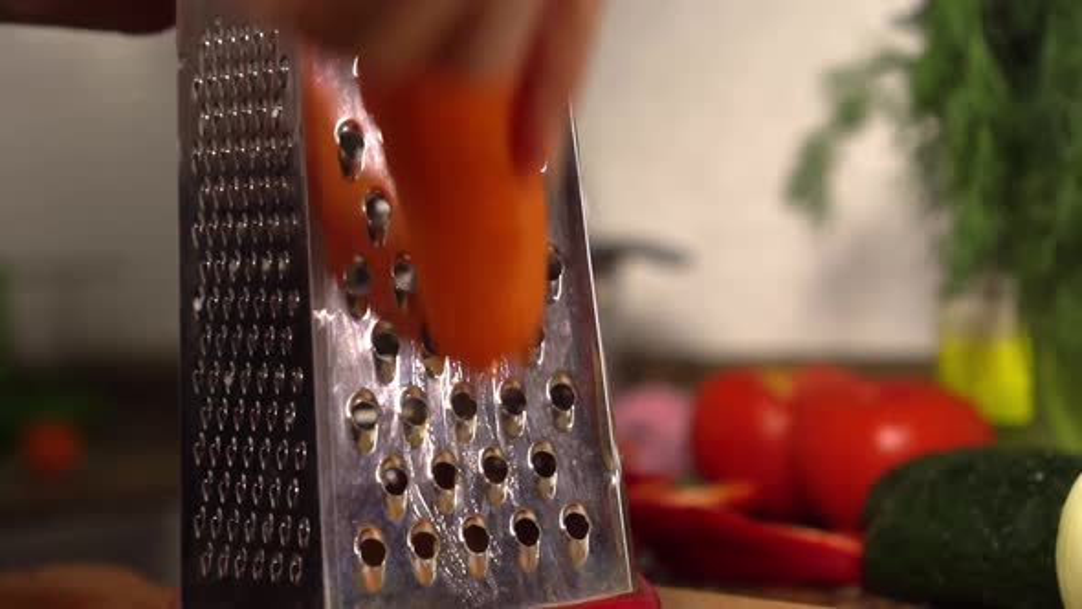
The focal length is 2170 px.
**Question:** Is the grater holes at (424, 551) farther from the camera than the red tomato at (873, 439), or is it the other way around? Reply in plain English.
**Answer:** Of the pair the grater holes at (424, 551) and the red tomato at (873, 439), the one farther out is the red tomato.

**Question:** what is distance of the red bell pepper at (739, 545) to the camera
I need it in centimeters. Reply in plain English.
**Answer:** Looking through the camera, the red bell pepper at (739, 545) is about 71.6 centimeters away.

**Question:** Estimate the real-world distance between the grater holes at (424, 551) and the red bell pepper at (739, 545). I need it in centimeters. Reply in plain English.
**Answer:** The direct distance between the grater holes at (424, 551) and the red bell pepper at (739, 545) works out to 17.6 centimeters.

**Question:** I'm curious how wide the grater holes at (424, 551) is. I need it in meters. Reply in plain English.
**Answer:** To fit around the grater holes at (424, 551), the fingers should spread 0.008 meters.

